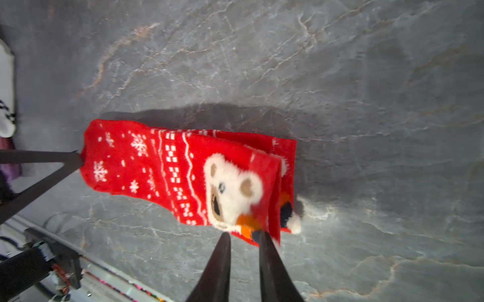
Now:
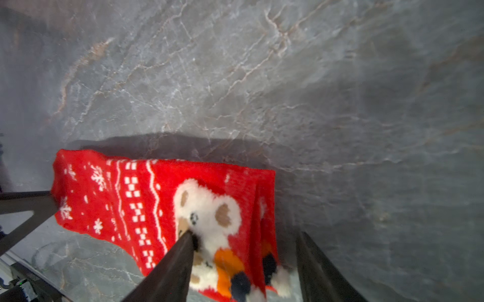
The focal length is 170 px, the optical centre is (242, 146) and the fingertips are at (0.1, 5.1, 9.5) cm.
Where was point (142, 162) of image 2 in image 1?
[179, 134]
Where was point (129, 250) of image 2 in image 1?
[167, 204]
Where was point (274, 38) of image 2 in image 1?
[304, 37]
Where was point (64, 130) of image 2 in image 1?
[98, 102]
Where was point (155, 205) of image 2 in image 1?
[188, 171]
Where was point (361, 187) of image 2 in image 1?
[359, 153]
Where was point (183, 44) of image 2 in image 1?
[225, 35]
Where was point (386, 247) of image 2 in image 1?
[373, 197]
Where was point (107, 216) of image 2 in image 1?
[143, 178]
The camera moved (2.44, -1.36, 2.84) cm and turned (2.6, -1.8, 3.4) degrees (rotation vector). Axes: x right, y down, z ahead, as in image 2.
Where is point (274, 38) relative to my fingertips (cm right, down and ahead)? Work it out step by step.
Match in image 1: (304, 37)
Lens distortion: small
With the camera's turn undone = (304, 37) rotated by (-2.6, 1.8, -3.4) degrees = (302, 43)
Parallax in x = 302 - 274 = 28 px
Pixels from centre = 302 - 242 = 60 px
Depth = (focal length × move right - pixels from centre × move ahead) / parallax = (170 × 2.44 - 60 × 2.84) / 28 = (414.8 - 170.4) / 28 = 244.4 / 28 = 8.7 cm
Right of the camera ≈ 1.6 cm
Down from the camera ≈ -5.2 cm
Offset = (right, down, depth) - fingertips = (1.6, -5.2, 8.7) - (0.1, 5.1, 9.5) = (1.5, -10.3, -0.8) cm
If I closed now, would that point be between the fingertips? no
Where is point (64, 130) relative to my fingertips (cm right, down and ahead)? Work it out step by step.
Match in image 1: (98, 102)
Lens distortion: small
With the camera's turn undone = (98, 102) rotated by (-2.6, 1.8, -3.4) degrees = (106, 119)
Parallax in x = 106 - 64 = 42 px
Pixels from centre = 106 - 242 = -136 px
Depth = (focal length × move right - pixels from centre × move ahead) / parallax = (170 × 2.44 - (-136) × 2.84) / 42 = (414.8 - (-386.24)) / 42 = 801.04 / 42 = 19.1 cm
Right of the camera = (x - centre x) × depth / focal length = (64 - 242) × 19.1 / 170 = -20.0 cm
Down from the camera = (y - centre y) × depth / focal length = (130 - 146) × 19.1 / 170 = -1.8 cm
Offset = (right, down, depth) - fingertips = (-20.0, -1.8, 19.1) - (0.1, 5.1, 9.5) = (-20.1, -6.9, 9.6) cm
If I closed now, would that point be between the fingertips? no
